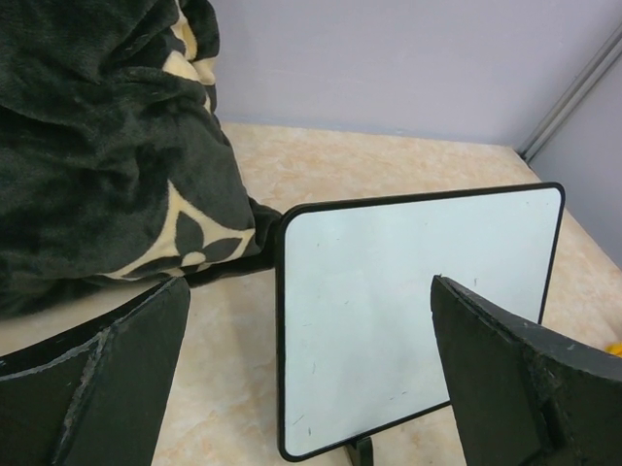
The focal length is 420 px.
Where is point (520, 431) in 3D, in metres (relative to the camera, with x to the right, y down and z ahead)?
(0.043, 0.041, 0.086)

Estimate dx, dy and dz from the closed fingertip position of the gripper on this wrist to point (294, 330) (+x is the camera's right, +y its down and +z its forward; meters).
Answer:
(-0.010, 0.050, 0.151)

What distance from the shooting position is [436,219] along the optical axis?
0.336 meters

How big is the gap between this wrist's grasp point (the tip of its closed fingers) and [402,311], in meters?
0.214

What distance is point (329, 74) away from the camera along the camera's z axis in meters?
0.656

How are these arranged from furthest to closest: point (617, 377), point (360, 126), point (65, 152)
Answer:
point (360, 126) > point (65, 152) > point (617, 377)

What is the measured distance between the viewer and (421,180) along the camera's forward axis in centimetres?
70.7

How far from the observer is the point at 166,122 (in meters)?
0.330

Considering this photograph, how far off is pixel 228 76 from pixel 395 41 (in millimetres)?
260

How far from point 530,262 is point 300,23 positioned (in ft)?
1.417

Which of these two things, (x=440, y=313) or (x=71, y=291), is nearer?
(x=440, y=313)

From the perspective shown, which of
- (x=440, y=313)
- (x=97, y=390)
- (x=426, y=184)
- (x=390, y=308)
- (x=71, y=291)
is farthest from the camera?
(x=426, y=184)

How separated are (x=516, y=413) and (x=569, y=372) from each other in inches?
0.82

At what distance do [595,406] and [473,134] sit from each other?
0.868 metres

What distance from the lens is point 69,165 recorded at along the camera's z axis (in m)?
0.277

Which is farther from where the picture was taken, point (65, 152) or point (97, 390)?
point (65, 152)

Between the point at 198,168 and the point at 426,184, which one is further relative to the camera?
the point at 426,184

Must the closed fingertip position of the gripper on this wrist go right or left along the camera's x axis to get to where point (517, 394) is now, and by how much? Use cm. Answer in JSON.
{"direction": "right", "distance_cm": 4.4}

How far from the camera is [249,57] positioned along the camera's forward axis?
0.600 metres

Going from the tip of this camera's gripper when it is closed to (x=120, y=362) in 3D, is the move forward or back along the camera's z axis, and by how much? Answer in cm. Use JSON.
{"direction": "back", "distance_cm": 5.2}

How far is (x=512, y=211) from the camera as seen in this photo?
1.223ft

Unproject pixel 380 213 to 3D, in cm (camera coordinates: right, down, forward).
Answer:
(5.1, -1.5, 30.8)

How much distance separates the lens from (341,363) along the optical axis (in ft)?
1.078

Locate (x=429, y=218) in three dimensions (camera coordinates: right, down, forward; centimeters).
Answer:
(9.3, -1.1, 33.1)

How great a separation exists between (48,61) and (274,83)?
0.425m

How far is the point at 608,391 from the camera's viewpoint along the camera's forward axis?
0.201 ft

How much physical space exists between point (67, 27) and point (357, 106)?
52.6 cm
